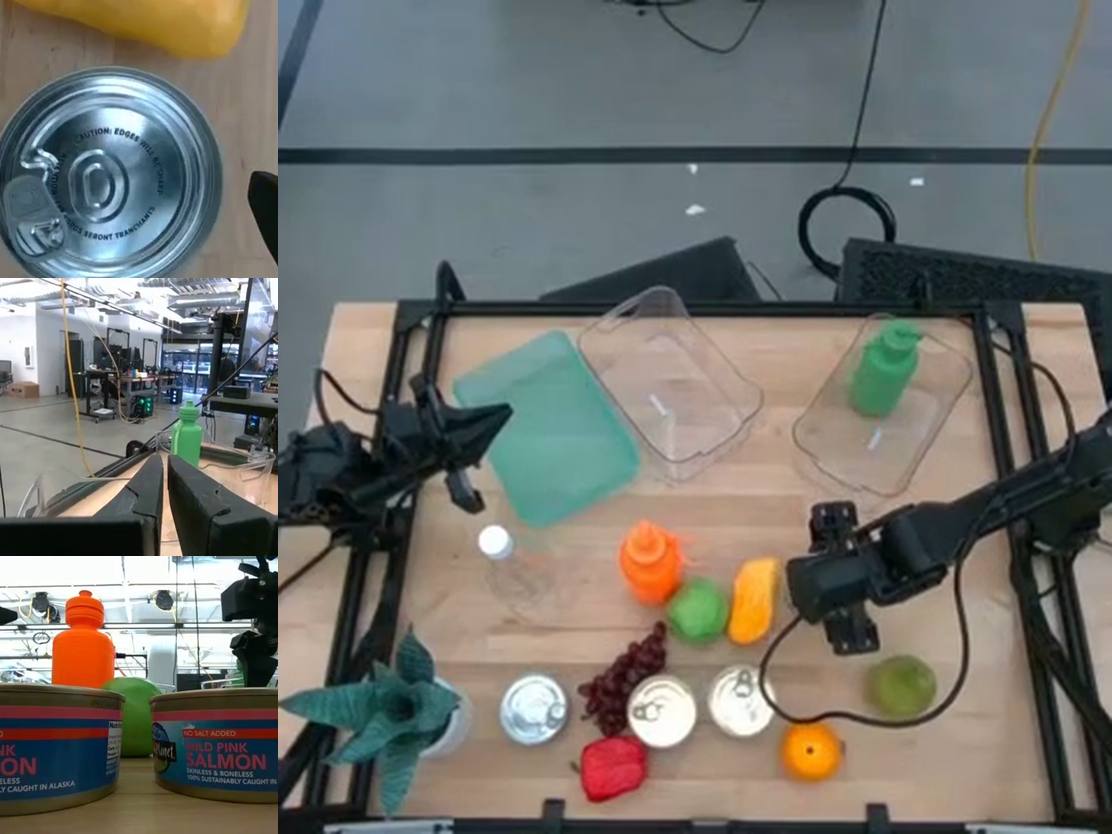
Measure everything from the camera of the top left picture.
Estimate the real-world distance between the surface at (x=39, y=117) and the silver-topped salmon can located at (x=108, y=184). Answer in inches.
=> Around 1.4 inches
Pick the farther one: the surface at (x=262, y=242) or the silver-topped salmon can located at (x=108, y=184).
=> The surface at (x=262, y=242)
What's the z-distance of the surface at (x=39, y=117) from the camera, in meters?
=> Around 0.117 meters
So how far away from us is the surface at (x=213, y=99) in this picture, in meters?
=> Around 0.168 meters
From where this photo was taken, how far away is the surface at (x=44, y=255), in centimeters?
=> Around 11.9 centimeters
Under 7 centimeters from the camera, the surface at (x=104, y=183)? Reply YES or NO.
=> NO
